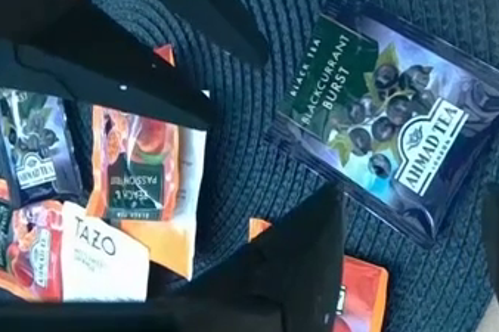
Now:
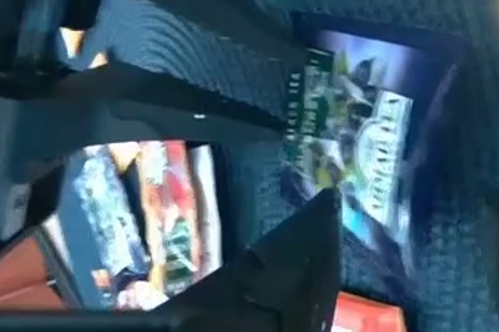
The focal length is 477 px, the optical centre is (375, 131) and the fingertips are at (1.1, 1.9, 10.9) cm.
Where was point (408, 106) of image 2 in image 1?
[463, 119]
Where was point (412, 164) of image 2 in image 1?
[455, 159]
